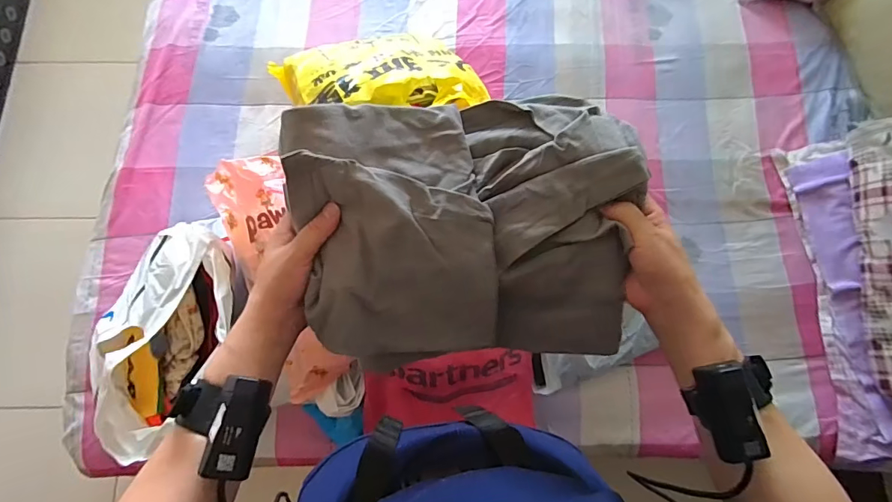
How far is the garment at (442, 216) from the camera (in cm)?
41.2
